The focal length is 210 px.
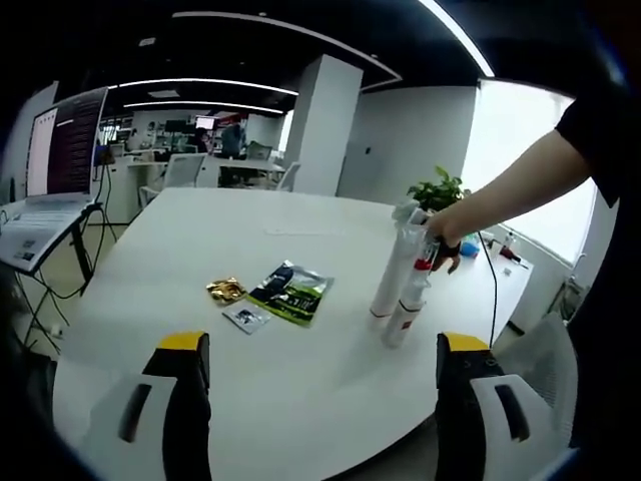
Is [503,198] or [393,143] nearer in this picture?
[503,198]

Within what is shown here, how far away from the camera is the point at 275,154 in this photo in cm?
528.1

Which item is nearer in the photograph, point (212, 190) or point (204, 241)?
point (204, 241)

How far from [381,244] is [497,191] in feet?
1.670

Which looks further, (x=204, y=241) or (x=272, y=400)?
(x=204, y=241)

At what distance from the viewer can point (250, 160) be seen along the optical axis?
10.245 ft

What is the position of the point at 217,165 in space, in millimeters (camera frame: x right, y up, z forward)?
(-1178, 824, 2025)

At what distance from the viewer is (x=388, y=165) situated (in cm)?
315.1

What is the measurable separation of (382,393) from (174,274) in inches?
16.14

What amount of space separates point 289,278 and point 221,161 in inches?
95.55

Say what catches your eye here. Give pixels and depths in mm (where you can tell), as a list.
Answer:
- sachet (291, 293): 379 mm
- laptop (62, 160)
- tall white tube (394, 269): 290 mm
- small flat packet (246, 319): 295 mm
- pump bottle (405, 306): 270 mm
- round table (200, 251): 435 mm

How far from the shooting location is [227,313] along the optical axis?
294mm

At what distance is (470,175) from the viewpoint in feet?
6.768

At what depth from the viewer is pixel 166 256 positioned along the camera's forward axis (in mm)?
378

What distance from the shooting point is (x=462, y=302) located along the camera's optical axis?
458mm

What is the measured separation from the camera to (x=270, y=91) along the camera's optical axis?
15.497ft

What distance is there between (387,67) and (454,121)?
1330 mm

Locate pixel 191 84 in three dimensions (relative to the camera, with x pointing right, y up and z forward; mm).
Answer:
(-3343, 3919, 3433)
